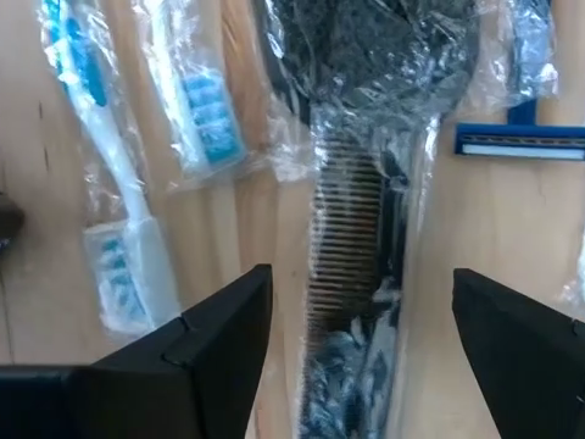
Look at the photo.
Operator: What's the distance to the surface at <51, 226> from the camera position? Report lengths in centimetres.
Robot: The surface at <51, 226> is at a depth of 15.3 centimetres.
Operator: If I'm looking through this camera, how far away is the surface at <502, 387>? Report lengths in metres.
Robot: The surface at <502, 387> sits 0.075 metres from the camera.
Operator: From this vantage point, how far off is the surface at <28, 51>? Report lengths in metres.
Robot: The range from the camera to the surface at <28, 51> is 0.152 metres.
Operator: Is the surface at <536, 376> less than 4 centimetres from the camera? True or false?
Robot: False
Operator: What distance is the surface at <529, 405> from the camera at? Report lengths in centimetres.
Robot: The camera sees the surface at <529, 405> at a depth of 6.7 centimetres.
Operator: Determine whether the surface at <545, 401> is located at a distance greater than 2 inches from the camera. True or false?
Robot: True
